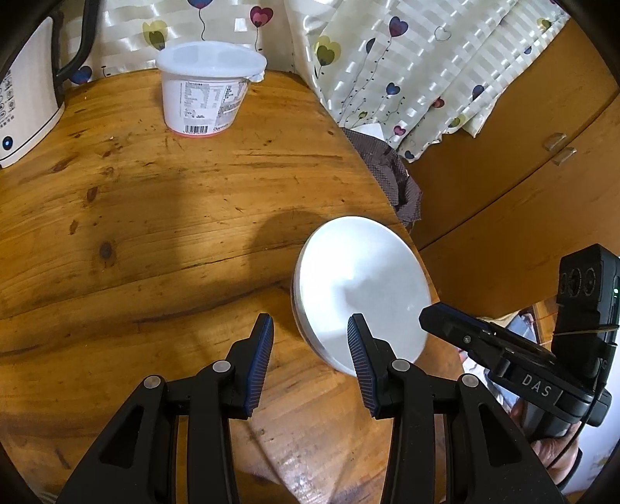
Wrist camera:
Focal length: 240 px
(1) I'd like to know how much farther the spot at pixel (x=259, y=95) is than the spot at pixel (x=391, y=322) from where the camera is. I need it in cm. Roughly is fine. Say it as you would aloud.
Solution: Fourteen centimetres
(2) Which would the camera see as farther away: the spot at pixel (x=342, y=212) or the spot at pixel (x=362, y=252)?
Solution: The spot at pixel (x=342, y=212)
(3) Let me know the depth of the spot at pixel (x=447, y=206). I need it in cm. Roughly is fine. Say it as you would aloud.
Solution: Seventy-eight centimetres
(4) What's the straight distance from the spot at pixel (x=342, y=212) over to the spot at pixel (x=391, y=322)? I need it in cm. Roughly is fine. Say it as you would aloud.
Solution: Fourteen centimetres
